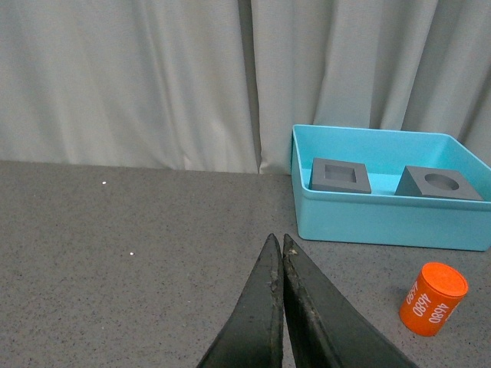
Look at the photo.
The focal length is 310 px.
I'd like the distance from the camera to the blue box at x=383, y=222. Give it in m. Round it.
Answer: Roughly 0.46 metres.
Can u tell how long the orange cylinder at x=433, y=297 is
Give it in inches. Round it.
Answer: Around 4 inches, longest side.
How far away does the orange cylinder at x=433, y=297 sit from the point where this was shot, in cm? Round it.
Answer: The orange cylinder at x=433, y=297 sits about 33 centimetres away.
